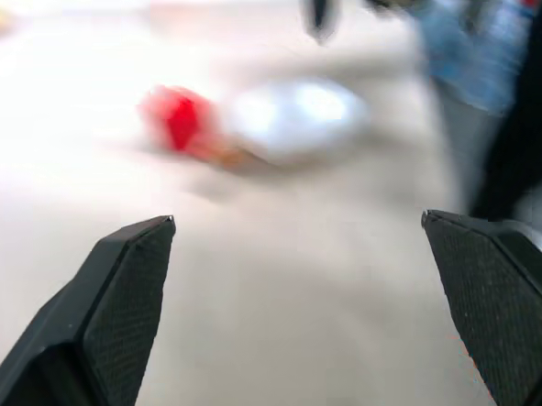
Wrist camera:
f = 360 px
distance the surface at (x=499, y=378) and the surface at (x=440, y=141)
[millimeters] Number only. Answer: 242
whether the surface at (x=128, y=320) is farther from the viewer than the surface at (x=193, y=114)
Reply YES or NO. Answer: NO
At what distance from the camera does the surface at (x=101, y=301) appear, in millimeters? Number only. Answer: 61
